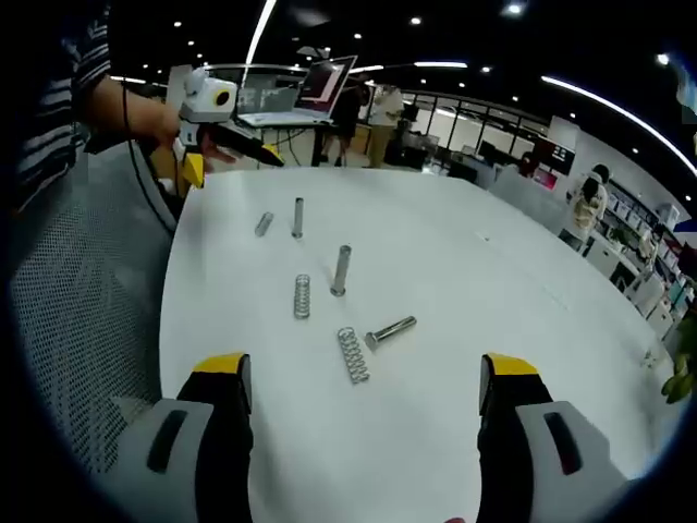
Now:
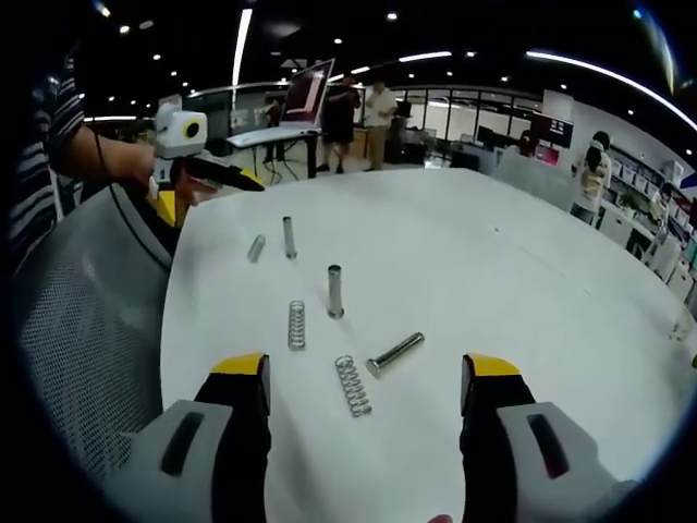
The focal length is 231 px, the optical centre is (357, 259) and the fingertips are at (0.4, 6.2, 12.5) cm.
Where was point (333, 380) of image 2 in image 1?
[335, 349]
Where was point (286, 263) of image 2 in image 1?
[292, 241]
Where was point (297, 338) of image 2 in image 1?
[302, 309]
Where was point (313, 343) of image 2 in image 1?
[316, 315]
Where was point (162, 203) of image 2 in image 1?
[190, 164]
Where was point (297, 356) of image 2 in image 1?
[301, 325]
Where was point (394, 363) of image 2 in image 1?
[390, 339]
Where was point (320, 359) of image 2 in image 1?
[323, 329]
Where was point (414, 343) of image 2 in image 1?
[407, 325]
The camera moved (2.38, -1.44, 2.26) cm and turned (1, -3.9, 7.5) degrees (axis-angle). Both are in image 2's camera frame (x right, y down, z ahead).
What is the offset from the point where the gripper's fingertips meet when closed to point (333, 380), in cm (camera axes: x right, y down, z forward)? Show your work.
Same point in image 1: (335, 349)
Lens distortion: small
Without the rotation = (335, 349) rotated by (-1, 3.9, -7.5) degrees = (363, 355)
Shift in x = 363 - 333 = 30 px
Pixels from centre = 363 - 357 = 6 px
Depth = (focal length · move right - pixels from centre · move ahead) / shift = (231 · 2.38 - 6 · 2.26) / 30 = (549.78 - 13.56) / 30 = 536.22 / 30 = 17.9 cm
Right of the camera ≈ -2.0 cm
Down from the camera ≈ 10.4 cm
Offset = (right, down, depth) - fingertips = (-2.0, 10.4, 17.9) - (0.4, 6.2, 12.5) = (-2.4, 4.2, 5.4) cm
Between the fingers? no
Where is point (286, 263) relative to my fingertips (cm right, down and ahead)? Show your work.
Same point in image 1: (292, 241)
Lens distortion: small
Without the rotation = (292, 241) rotated by (-1, 3.9, -7.5) degrees = (307, 253)
Shift in x = 307 - 286 = 21 px
Pixels from centre = 307 - 357 = -50 px
Depth = (focal length · move right - pixels from centre · move ahead) / shift = (231 · 2.38 - (-50) · 2.26) / 21 = (549.78 - (-113)) / 21 = 662.78 / 21 = 31.6 cm
Right of the camera ≈ -9.9 cm
Down from the camera ≈ 0.5 cm
Offset = (right, down, depth) - fingertips = (-9.9, 0.5, 31.6) - (0.4, 6.2, 12.5) = (-10.3, -5.7, 19.1) cm
Between the fingers? no
